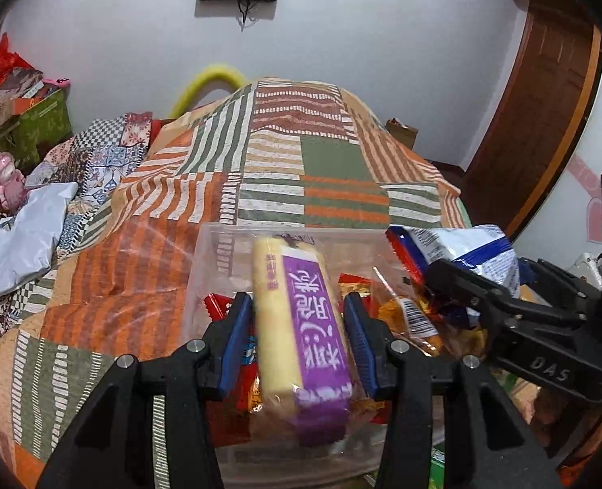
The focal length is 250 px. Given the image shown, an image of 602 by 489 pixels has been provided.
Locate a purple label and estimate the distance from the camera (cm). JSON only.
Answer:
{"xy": [298, 319], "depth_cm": 9.9}

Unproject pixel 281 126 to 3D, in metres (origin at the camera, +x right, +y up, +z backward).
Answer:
(-0.033, 0.199, -0.387)

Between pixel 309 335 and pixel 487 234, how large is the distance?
0.139 meters

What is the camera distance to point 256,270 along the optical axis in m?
0.128

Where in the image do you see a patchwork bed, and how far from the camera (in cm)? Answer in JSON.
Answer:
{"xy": [331, 165], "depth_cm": 36.2}

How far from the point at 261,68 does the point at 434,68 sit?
1161 mm

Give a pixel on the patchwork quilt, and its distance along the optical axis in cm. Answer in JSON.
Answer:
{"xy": [298, 177], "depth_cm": 32.6}

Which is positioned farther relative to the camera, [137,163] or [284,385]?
[137,163]

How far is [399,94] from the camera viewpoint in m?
1.340

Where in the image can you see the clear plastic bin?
(210, 258)

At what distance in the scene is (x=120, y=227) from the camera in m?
0.224

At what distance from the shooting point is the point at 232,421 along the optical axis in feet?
0.280

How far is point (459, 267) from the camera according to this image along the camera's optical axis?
0.113 meters

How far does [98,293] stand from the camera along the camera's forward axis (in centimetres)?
17.9

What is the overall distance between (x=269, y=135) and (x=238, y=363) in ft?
1.184

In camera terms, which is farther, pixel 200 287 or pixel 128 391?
pixel 200 287

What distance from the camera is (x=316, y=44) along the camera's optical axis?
3.373ft

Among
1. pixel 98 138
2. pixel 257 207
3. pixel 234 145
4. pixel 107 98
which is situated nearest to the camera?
pixel 257 207

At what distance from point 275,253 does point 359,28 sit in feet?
4.951

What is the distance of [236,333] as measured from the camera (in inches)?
3.46

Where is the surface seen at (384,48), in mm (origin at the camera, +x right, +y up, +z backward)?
(508, 1168, -1076)
